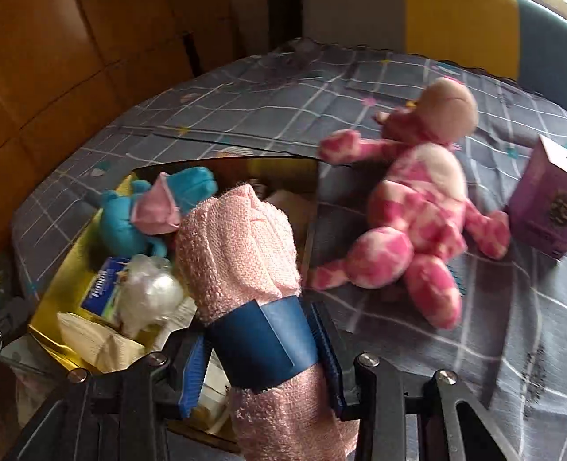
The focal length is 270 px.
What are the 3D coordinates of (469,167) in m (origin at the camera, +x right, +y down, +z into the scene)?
(0.262, -0.088, 0.309)

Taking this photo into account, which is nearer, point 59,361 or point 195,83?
point 59,361

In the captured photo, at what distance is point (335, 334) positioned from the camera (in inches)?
3.67

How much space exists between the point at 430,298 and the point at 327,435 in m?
0.14

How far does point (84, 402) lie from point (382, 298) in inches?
8.90

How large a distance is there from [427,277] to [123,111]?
1032 mm

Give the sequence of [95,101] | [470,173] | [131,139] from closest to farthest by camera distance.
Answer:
[470,173] → [131,139] → [95,101]

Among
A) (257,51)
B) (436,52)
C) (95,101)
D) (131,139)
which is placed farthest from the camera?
(257,51)

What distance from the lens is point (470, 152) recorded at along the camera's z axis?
0.36 m

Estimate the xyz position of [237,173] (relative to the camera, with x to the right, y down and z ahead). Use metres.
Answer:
(-0.055, -0.068, 0.320)

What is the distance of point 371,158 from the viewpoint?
0.26 metres

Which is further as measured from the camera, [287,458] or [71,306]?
[71,306]

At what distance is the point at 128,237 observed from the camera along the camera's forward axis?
0.26 m

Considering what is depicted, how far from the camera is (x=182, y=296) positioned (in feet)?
0.74

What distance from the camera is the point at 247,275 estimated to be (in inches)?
3.68

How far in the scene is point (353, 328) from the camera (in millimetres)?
212

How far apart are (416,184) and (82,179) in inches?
23.83

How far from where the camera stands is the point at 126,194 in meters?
0.34

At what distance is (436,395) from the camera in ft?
0.21

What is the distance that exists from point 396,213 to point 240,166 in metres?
0.19

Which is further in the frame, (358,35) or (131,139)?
(358,35)

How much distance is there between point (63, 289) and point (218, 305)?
0.28 metres

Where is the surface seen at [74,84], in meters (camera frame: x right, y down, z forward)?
(-0.660, -0.479, 0.589)
